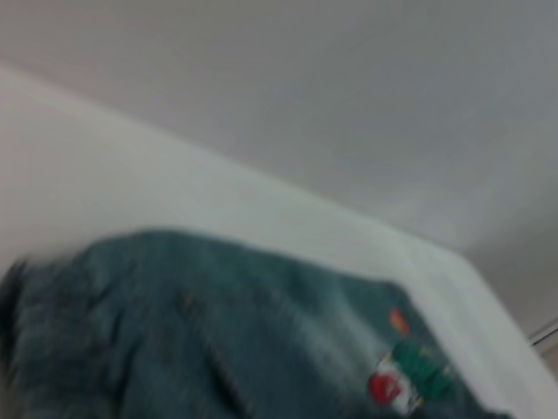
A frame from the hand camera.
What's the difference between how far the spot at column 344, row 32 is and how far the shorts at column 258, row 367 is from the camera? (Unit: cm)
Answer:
12.3 centimetres
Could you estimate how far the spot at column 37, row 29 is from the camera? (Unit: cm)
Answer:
42.4 centimetres
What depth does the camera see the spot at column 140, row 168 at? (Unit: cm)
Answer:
48.6 centimetres
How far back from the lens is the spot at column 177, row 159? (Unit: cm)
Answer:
53.7 centimetres
